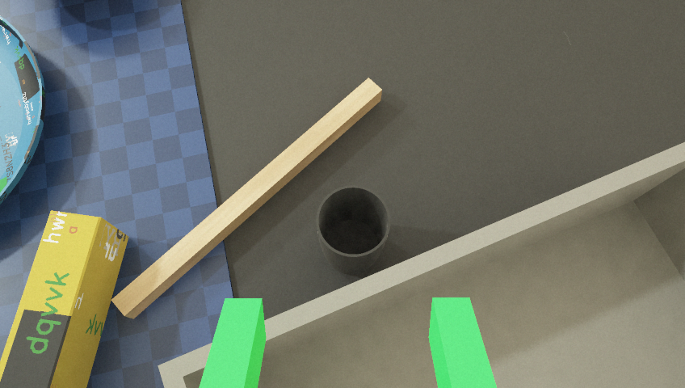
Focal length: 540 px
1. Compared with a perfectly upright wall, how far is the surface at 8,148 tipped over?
90°.
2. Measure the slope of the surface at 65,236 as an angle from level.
0°.
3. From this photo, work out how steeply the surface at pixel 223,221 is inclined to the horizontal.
1°.
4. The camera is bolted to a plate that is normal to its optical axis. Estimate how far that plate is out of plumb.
70°.
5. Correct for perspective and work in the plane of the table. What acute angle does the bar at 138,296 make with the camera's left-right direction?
44°.
